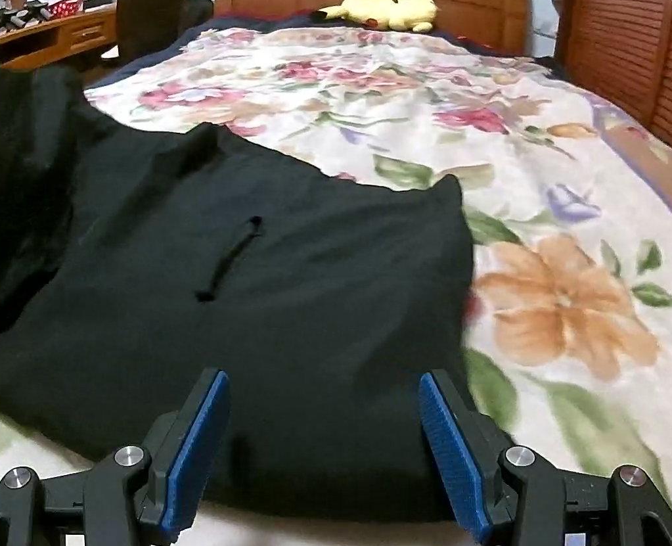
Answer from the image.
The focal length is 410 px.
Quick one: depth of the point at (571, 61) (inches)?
It's about 49.4in away.

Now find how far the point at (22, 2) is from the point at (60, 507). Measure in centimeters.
I get 219.5cm.

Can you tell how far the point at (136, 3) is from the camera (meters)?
Close to 1.058m.

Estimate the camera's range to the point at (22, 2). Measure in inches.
It's about 47.5in away.

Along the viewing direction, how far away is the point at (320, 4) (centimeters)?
I'd estimate 161.2cm.

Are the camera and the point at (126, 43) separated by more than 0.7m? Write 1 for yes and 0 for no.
1

